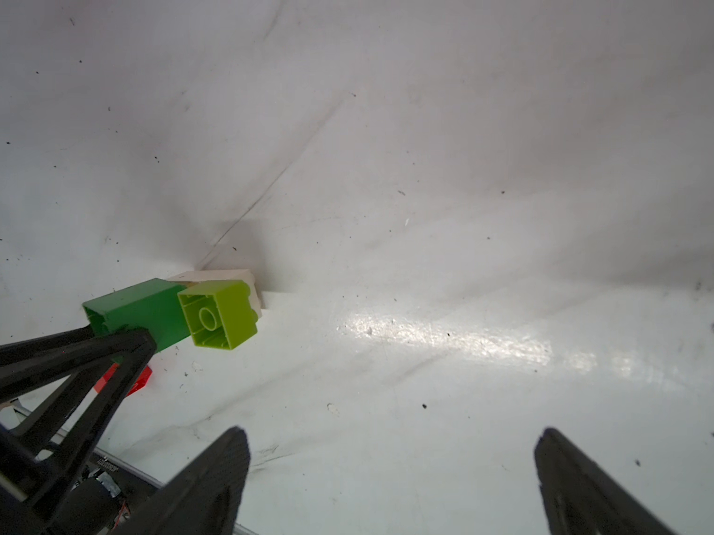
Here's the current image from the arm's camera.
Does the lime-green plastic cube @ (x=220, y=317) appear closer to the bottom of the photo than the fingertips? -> no
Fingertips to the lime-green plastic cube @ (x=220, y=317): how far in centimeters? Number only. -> 12
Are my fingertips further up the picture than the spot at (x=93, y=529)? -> yes
